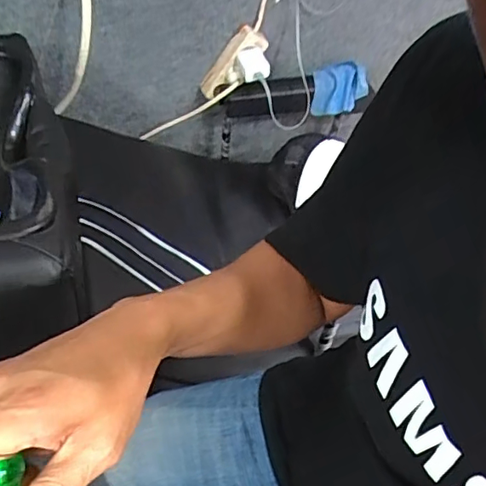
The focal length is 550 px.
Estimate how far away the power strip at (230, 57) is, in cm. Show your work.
Edges: (201, 82), (268, 45)
Actual span ≈ 15.4 cm
Span in pixels = √((268 - 201)² + (82 - 45)²) = 77 px
Distance = focal length × actual span / span in pixels = 550 × 15.4 / 77 = 110.0 cm
